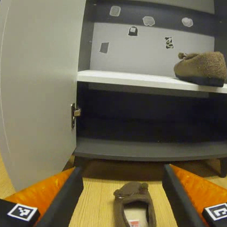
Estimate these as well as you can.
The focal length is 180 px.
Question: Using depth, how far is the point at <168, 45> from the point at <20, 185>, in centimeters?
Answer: ~68.9 cm

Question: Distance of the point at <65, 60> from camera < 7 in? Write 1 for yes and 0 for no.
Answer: 0

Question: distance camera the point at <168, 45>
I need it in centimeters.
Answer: Approximately 61.4 cm.

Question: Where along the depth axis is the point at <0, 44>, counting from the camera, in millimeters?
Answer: It's about 113 mm away.

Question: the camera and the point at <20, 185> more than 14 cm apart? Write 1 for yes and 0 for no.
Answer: 1

